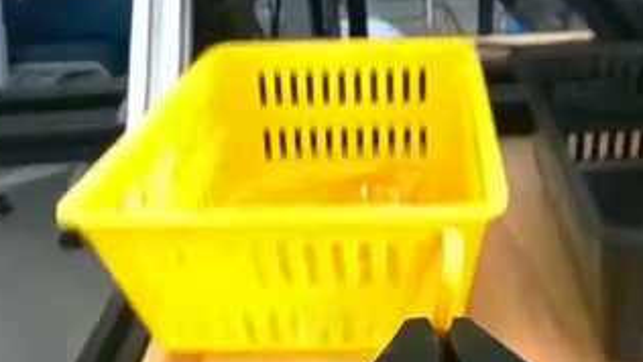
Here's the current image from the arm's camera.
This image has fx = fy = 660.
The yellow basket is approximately 11 cm in width.
